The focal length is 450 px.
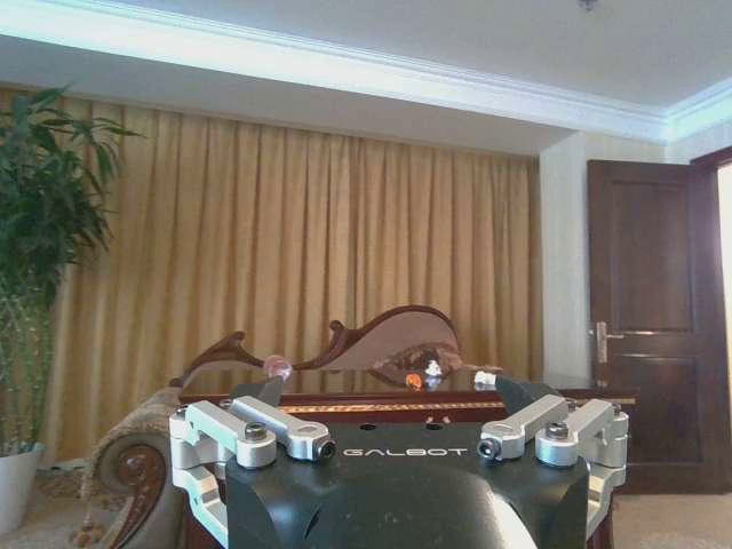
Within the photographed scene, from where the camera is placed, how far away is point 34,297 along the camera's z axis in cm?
215.1

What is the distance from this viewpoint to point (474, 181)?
3.632 metres

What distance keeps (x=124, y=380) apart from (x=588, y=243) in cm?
301.3

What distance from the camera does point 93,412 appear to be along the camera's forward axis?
2727 mm

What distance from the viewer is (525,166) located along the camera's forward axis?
3.773m

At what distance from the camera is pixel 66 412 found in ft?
8.881

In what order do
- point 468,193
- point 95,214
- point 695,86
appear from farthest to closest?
point 468,193
point 695,86
point 95,214

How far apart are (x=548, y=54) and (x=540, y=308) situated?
6.334ft

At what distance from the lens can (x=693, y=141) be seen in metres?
2.925

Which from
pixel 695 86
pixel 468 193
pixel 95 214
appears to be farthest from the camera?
pixel 468 193

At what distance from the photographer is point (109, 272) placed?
2.829 metres

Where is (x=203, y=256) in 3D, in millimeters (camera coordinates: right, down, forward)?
(-1095, -157, 2996)

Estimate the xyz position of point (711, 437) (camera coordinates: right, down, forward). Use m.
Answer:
(2.046, 0.935, 2.661)

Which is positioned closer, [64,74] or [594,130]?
[64,74]

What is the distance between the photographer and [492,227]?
3624 millimetres

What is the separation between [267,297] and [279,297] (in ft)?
0.278

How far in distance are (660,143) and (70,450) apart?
4.320 meters

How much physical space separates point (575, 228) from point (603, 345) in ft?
2.525

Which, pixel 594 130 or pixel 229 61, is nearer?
pixel 229 61

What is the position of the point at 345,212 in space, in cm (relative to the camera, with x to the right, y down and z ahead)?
(-15.7, -49.2, 326.2)

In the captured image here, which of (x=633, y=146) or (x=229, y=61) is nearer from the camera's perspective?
(x=229, y=61)

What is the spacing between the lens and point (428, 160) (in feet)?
11.623

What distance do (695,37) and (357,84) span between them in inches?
69.52
